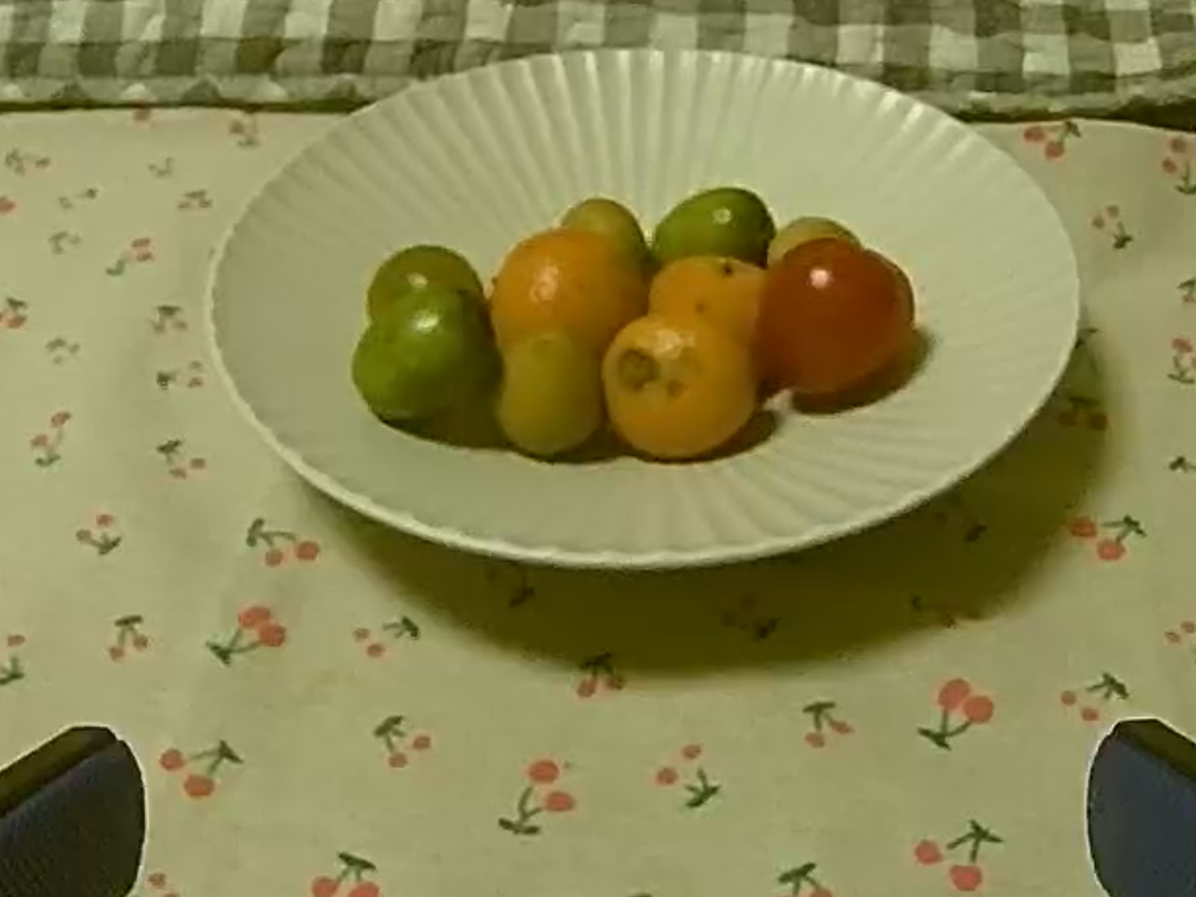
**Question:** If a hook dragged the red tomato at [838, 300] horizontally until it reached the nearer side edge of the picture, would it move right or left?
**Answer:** right

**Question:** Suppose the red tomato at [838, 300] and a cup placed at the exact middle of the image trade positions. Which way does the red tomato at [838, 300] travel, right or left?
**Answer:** left

